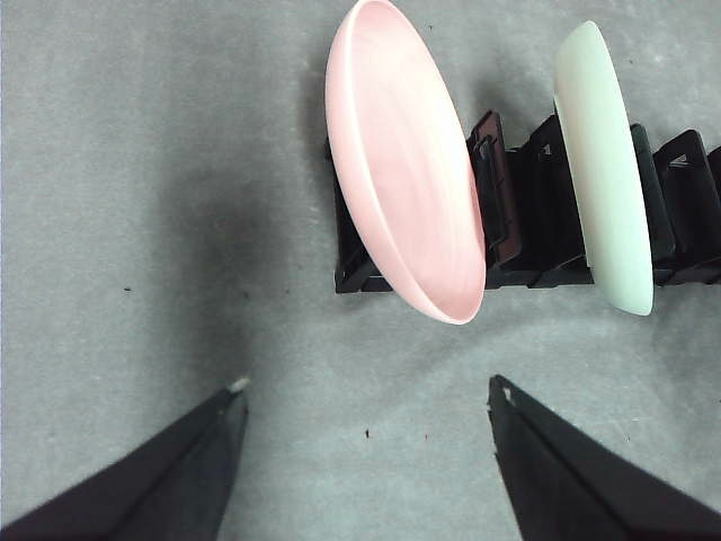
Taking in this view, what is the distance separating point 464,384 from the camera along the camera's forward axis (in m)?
0.379

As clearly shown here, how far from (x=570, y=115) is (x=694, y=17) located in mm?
435

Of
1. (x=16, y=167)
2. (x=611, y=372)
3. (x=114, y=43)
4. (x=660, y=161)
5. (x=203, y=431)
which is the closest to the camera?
(x=203, y=431)

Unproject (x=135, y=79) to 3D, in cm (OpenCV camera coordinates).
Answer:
(-16.9, -13.9, 37.4)

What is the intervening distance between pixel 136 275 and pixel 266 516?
17.3cm

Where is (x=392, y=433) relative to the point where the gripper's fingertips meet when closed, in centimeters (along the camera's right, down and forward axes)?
(1.5, 8.2, 23.0)

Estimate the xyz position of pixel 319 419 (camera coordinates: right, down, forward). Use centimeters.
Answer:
(-3.3, 9.9, 34.2)

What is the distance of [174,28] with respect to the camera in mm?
395

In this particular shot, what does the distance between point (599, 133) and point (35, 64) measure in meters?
0.372

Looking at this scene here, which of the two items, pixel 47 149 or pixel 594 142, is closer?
pixel 594 142

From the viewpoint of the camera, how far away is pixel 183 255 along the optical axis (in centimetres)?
34.7

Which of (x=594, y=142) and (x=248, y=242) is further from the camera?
(x=248, y=242)

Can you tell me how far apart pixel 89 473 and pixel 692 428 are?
17.63 inches

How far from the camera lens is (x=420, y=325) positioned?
38.3cm

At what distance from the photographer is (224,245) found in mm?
357

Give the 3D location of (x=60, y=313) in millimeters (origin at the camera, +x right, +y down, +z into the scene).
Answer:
(-189, 26, 315)

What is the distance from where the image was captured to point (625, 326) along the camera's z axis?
436mm

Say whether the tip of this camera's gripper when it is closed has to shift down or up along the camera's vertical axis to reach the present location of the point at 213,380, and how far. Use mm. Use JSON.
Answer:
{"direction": "down", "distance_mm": 41}

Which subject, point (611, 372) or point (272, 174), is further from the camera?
point (611, 372)

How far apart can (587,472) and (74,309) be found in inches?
12.67

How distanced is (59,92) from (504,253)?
1.071 ft

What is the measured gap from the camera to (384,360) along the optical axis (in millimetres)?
367

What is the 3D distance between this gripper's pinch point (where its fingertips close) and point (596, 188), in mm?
228

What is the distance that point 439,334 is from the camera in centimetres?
38.6

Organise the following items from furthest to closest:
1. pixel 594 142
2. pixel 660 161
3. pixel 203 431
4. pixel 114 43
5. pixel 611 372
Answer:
pixel 660 161 → pixel 611 372 → pixel 114 43 → pixel 594 142 → pixel 203 431

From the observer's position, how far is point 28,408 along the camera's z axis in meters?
0.296

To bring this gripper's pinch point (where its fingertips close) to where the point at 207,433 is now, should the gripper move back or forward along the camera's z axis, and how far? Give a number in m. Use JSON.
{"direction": "back", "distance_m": 0.026}
